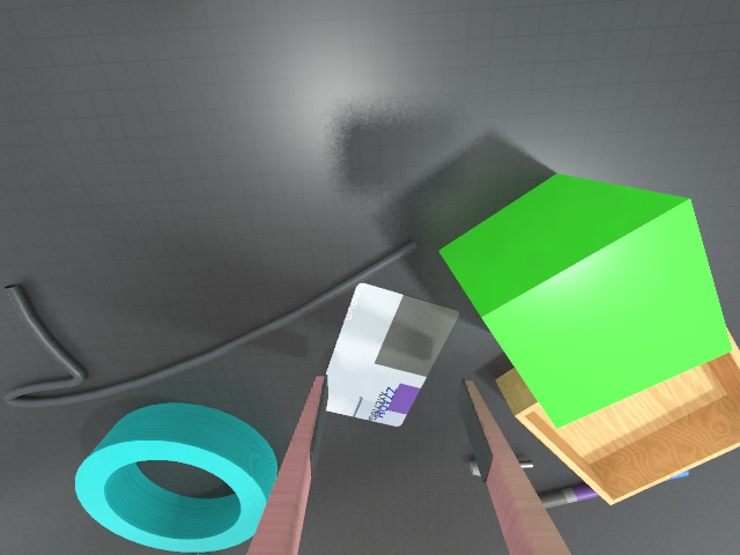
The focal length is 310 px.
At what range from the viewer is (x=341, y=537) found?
23.8cm

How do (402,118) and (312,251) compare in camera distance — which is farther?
(312,251)

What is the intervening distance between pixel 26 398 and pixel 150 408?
68mm

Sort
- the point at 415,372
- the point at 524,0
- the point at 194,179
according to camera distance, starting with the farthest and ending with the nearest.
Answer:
the point at 415,372
the point at 194,179
the point at 524,0

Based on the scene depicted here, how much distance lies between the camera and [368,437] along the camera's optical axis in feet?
0.631

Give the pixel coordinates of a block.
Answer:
(592, 291)

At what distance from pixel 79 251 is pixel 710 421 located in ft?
1.116

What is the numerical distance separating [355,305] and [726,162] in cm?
16.8

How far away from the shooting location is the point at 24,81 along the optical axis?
112 millimetres

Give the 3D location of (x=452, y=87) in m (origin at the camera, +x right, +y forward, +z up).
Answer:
(0.031, 0.114, 0.071)

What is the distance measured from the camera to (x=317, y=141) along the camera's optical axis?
0.398 feet

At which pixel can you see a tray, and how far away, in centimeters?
[642, 428], 18.8 centimeters

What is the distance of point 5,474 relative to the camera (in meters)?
0.202

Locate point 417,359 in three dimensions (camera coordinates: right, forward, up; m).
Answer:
(0.026, 0.166, -0.044)

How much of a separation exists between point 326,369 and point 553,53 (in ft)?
0.556

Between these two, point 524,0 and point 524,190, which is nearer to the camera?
point 524,0

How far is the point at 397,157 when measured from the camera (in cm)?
12.4

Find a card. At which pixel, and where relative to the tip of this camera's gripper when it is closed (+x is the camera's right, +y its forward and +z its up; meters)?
(385, 353), offset (-0.003, 0.019, 0.012)

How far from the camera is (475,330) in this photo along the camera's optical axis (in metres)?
0.160

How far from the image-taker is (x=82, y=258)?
14.0 centimetres
